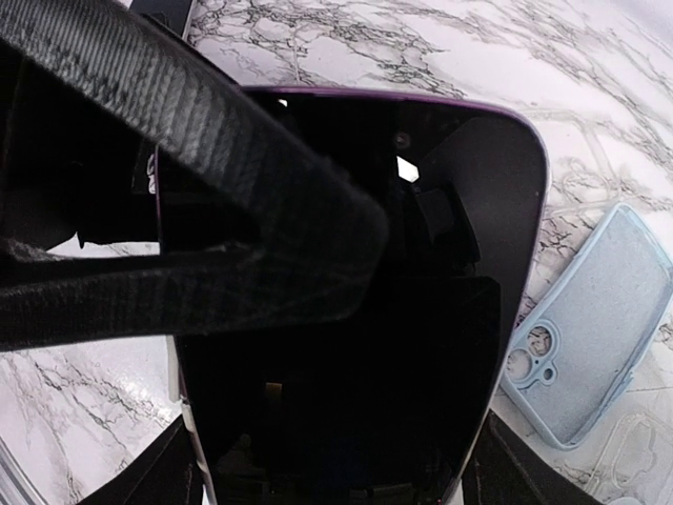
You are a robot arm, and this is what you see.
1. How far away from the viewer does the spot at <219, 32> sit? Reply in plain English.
The spot at <219, 32> sits about 25.9 centimetres away.
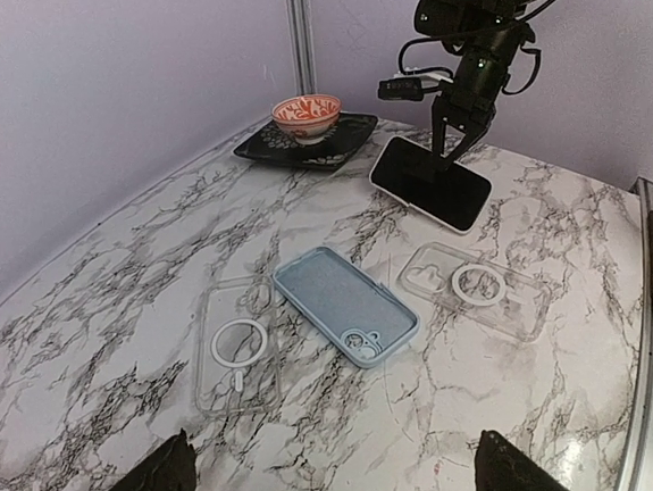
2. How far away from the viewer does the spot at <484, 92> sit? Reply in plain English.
The spot at <484, 92> sits about 38.6 centimetres away.
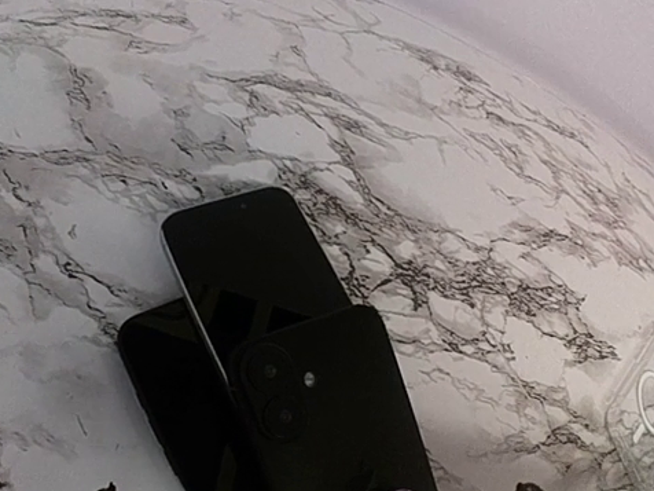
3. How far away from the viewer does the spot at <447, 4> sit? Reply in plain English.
The spot at <447, 4> sits about 45.7 centimetres away.
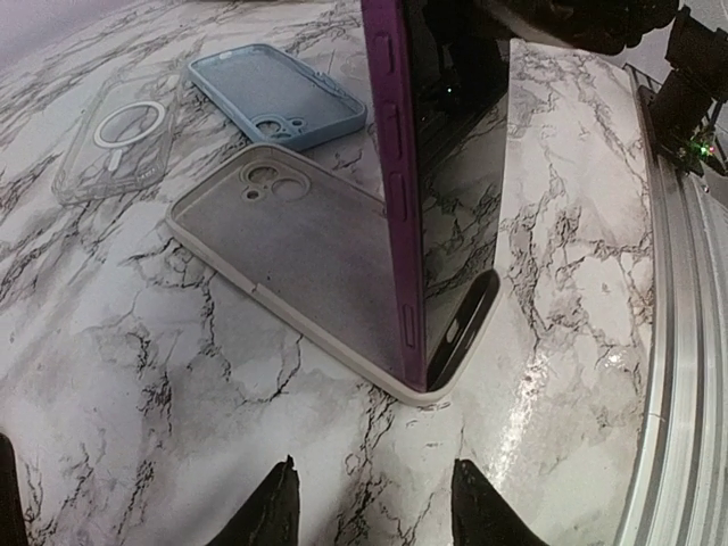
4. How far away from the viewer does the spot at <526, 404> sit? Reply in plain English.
The spot at <526, 404> sits about 14.4 centimetres away.
